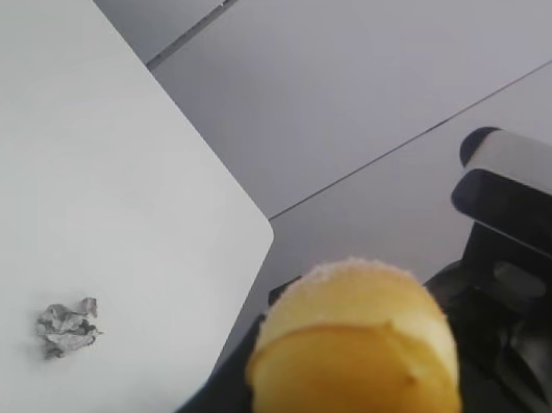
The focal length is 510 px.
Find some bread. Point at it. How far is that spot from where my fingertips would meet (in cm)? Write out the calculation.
Where the fingertips would meet: at (344, 353), depth: about 12.0 cm
Bread: at (352, 367), depth: about 7.0 cm
Forward = object depth - fingertip depth = 7.0 - 12.0 = -5.0 cm
Right of the fingertips: about 0.0 cm
Down from the fingertips: about -1.1 cm
Distance = sqrt(forward^2 + right^2 + down^2) = sqrt((-5.0)^2 + 0.0^2 + (-1.1)^2) = 5.1 cm
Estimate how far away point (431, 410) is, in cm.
7.1
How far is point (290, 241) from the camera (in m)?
1.11
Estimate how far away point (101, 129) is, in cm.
55.5
